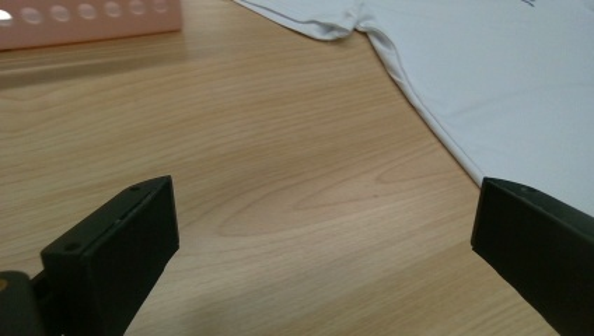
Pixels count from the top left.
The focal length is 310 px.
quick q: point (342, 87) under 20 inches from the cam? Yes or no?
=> Yes
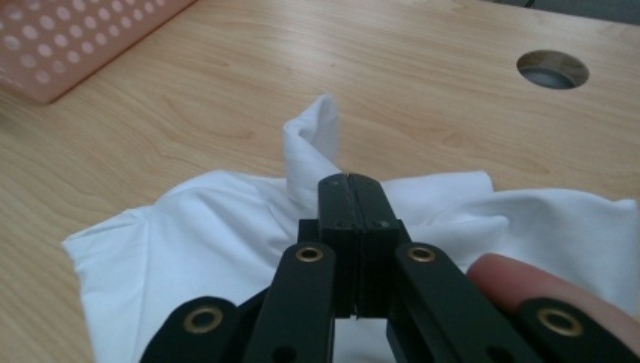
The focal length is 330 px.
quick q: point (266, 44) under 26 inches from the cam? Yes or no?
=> Yes
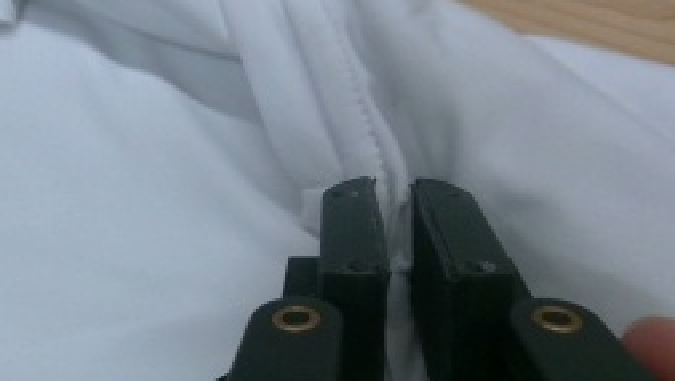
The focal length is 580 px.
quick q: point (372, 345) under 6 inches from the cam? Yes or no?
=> Yes
